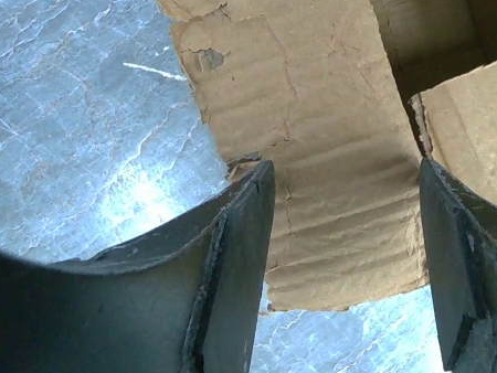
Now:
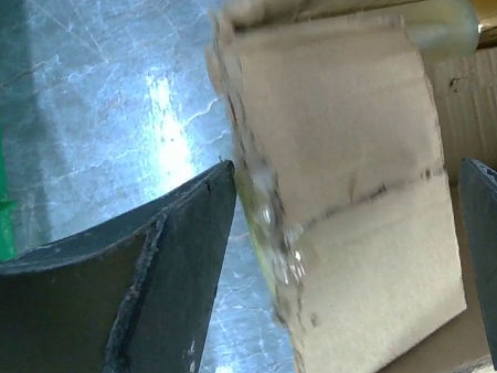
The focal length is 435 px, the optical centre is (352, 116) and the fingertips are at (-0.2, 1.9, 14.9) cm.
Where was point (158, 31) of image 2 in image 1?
[62, 87]
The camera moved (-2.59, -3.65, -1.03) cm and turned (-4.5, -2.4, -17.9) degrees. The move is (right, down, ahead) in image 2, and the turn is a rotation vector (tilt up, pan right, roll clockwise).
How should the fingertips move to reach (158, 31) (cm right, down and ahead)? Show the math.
Same point in image 1: (62, 87)
Lens distortion: small
With the camera's turn undone = (62, 87) rotated by (4.5, 2.4, 17.9) degrees = (111, -30)
Parallax in y = -30 - 31 = -61 px
Pixels from centre = -30 - 116 = -146 px
Depth = (focal length × move down - pixels from centre × move ahead) / parallax = (435 × (-3.65) - (-146) × (-1.03)) / (-61) = (-1587.75 - 150.38) / (-61) = -1738.13 / (-61) = 28.5 cm
Right of the camera ≈ -12.8 cm
Down from the camera ≈ -5.7 cm
From the fingertips = (right, down, depth) - fingertips = (-12.8, -5.7, 28.5) - (-0.2, 1.9, 14.9) = (-12.6, -7.6, 13.6) cm
Is that point where the fingertips would close? no
